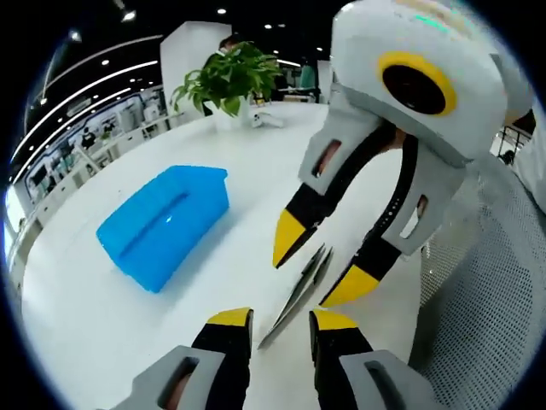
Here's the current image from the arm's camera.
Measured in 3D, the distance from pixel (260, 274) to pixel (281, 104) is 1.339 metres.
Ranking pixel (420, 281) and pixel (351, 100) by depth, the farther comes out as pixel (420, 281).
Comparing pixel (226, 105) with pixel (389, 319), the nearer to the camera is pixel (389, 319).
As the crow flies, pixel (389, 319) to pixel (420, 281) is 0.062 metres.
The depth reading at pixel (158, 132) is 2.773 metres.
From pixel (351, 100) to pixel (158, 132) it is 4.187 metres.
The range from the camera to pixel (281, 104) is 1.140 metres.
